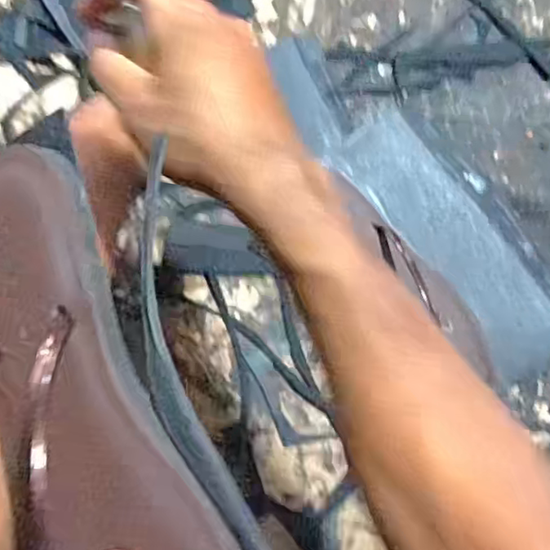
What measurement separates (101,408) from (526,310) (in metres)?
0.45

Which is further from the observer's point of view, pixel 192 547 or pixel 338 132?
pixel 338 132

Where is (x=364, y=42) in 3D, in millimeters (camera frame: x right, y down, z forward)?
(91, -236, 611)

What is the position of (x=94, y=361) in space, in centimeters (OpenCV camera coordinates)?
(-7.0, 3.3, 24.5)

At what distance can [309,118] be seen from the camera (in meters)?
0.59

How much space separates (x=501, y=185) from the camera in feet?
1.93

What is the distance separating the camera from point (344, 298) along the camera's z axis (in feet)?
0.89

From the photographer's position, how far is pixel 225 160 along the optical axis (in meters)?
0.28

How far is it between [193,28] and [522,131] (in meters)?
0.43

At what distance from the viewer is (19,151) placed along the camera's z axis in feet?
0.85

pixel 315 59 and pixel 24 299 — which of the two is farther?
pixel 315 59

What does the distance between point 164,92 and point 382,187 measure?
0.33 meters

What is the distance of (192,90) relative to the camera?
0.28 meters

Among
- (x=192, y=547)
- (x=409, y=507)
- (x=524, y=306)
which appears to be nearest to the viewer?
(x=192, y=547)

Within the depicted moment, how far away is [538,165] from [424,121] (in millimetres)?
120

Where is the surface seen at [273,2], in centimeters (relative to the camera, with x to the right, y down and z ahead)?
(-0.1, -27.6, 61.4)

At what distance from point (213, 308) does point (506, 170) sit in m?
0.32

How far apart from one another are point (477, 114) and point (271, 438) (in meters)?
0.37

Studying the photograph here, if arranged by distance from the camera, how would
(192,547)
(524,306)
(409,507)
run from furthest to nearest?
(524,306), (409,507), (192,547)

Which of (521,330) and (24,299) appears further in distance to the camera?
(521,330)

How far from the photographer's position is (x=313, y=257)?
0.27 m

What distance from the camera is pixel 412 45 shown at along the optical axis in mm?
611

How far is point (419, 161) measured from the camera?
588mm
